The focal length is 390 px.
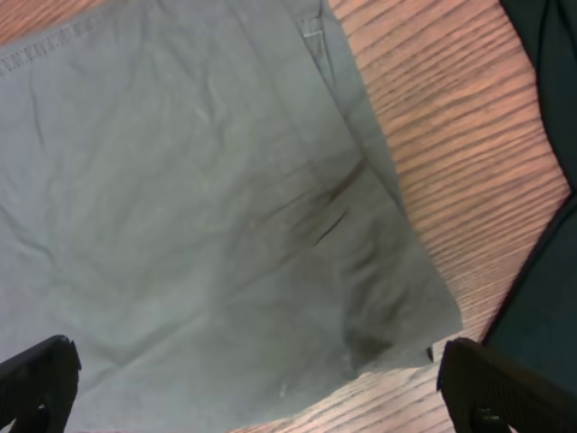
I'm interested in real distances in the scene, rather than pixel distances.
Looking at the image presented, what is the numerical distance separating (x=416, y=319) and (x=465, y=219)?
72mm

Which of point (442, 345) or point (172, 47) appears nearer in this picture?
point (172, 47)

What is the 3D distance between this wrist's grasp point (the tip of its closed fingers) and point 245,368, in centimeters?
18.2

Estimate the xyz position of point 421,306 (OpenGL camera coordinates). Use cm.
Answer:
(8.4, -5.7, -25.5)

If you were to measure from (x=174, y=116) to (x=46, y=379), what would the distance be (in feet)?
0.67

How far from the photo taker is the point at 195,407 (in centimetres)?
26.5

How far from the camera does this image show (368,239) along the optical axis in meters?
0.26

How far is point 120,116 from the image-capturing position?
0.26 meters

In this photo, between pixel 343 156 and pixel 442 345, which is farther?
pixel 442 345

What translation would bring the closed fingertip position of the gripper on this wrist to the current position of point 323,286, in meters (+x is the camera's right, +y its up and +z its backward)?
(0.030, -0.011, -0.163)

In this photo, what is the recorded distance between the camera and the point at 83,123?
0.26 m

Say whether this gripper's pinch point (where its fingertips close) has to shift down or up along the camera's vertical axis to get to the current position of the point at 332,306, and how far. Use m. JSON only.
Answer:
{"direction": "down", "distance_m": 0.024}

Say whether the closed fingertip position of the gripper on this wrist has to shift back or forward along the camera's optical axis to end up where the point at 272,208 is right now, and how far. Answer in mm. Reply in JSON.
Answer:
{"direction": "forward", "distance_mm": 164}

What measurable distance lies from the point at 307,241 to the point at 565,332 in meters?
0.18

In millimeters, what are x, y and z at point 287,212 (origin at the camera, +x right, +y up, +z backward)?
(-1, 3, -257)

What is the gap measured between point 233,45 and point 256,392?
0.23 m

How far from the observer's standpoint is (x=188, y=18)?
0.24 metres

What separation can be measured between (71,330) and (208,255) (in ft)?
0.36

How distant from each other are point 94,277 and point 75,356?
0.643 ft

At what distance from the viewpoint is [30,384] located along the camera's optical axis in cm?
7.3

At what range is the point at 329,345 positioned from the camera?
25.7cm

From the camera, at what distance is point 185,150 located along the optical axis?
0.848 ft

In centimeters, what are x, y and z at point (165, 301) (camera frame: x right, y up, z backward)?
(-8.5, -5.8, -26.3)

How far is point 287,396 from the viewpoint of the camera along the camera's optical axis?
26.4 cm
